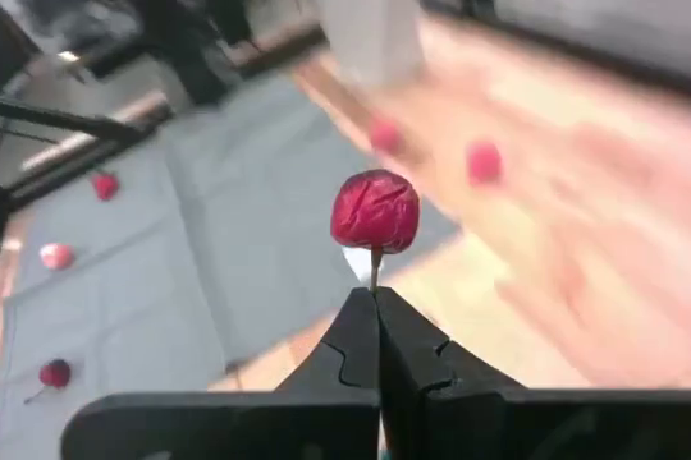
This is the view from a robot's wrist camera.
<question>What's the depth of the red cherry in this frame?
a: 0.066 metres
b: 0.111 metres
c: 0.189 metres</question>
<answer>b</answer>
<question>Planning a pinch grasp on the red cherry: how wide is it?
a: 0.024 metres
b: 0.052 metres</question>
<answer>a</answer>
